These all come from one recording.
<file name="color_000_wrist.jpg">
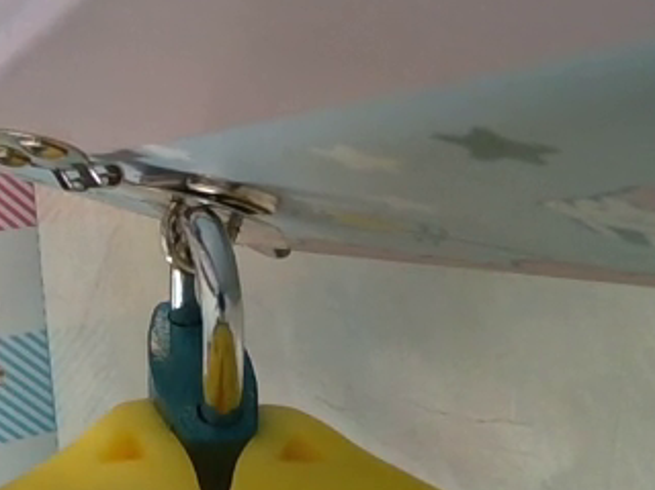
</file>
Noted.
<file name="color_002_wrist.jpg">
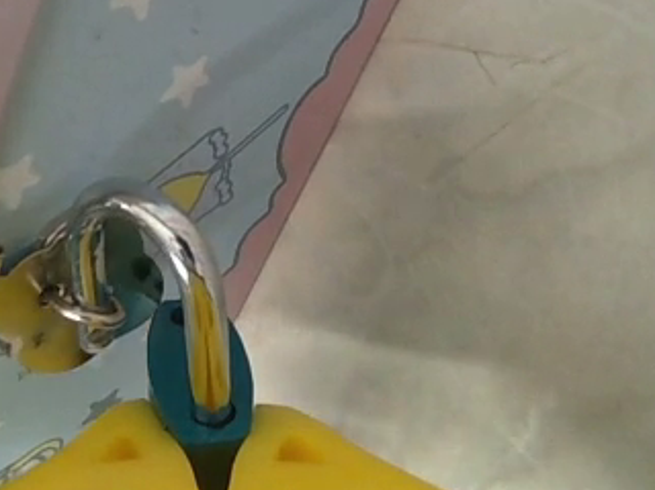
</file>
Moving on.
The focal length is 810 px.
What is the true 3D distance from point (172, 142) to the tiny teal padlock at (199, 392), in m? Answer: 0.029
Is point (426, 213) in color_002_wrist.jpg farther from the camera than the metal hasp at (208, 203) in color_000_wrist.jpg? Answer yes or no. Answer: yes
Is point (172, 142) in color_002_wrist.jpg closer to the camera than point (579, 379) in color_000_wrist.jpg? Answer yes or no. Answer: yes
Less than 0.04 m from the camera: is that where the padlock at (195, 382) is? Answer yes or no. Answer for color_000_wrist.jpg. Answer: no
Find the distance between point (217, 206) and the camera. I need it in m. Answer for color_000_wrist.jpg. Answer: 0.095
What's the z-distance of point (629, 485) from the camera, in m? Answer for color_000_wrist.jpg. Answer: 0.164
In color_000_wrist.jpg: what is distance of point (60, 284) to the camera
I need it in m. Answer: 0.528
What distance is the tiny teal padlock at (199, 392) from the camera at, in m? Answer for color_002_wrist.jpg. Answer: 0.085
